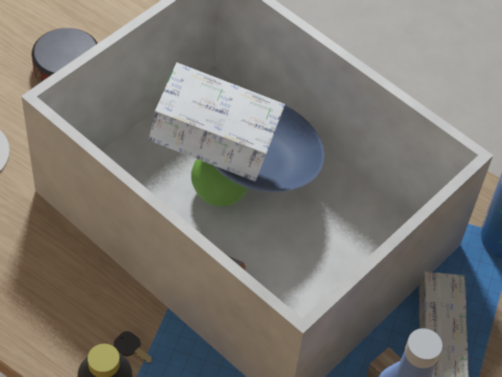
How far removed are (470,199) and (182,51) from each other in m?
0.394

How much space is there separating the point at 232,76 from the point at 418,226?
16.03 inches

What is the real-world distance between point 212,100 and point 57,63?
0.295m

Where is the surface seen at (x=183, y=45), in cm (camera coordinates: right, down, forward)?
(-8.0, -17.1, 143.0)

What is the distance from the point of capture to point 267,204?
4.590 feet

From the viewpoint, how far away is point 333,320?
1165mm

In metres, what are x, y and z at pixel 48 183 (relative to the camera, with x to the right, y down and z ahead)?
(-0.230, -0.006, 1.350)

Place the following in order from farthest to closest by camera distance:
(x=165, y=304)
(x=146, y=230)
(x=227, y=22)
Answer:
(x=227, y=22), (x=165, y=304), (x=146, y=230)

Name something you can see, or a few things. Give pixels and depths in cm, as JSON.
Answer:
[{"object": "key", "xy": [130, 345], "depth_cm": 127.8}]

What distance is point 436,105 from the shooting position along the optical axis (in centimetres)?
254.5

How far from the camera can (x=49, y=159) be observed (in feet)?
4.277

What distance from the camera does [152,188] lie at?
140.3cm

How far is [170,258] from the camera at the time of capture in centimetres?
122.8

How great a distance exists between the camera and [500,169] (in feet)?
8.051

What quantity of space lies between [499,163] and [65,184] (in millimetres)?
1355

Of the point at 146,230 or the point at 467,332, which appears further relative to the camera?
the point at 467,332

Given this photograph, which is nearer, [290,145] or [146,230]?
[146,230]

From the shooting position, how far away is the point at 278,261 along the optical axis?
135.3 cm
